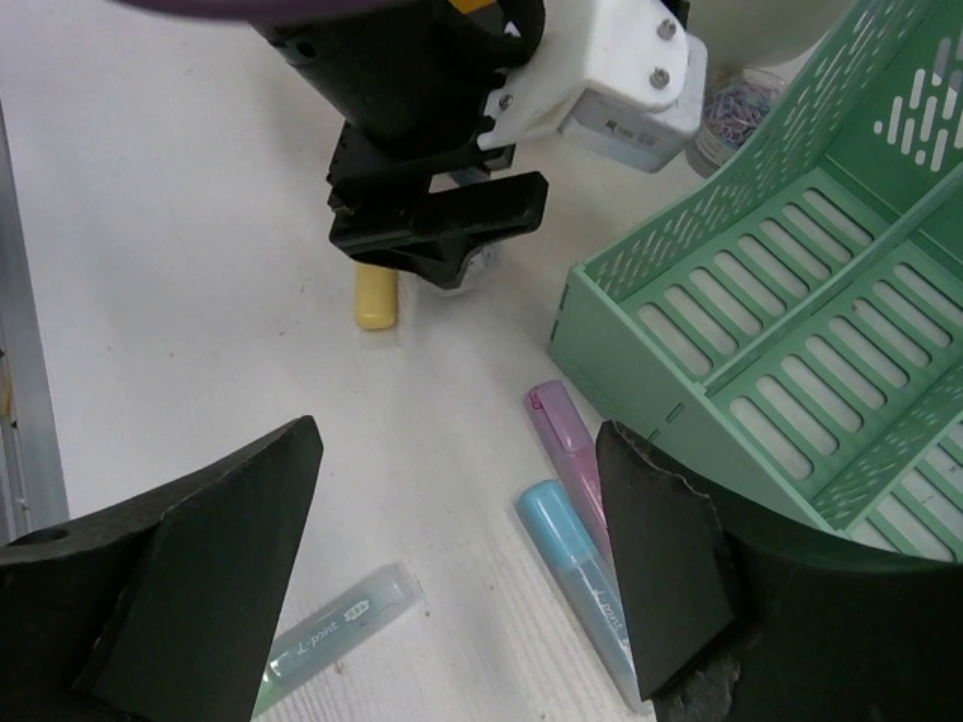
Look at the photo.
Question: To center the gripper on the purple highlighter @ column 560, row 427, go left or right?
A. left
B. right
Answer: B

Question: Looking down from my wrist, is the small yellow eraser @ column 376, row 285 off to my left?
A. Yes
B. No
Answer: A

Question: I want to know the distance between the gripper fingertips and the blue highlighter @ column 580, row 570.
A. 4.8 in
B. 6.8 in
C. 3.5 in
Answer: B

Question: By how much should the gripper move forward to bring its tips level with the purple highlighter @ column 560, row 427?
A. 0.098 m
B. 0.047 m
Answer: A

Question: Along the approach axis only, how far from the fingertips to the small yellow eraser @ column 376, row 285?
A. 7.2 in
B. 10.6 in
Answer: A

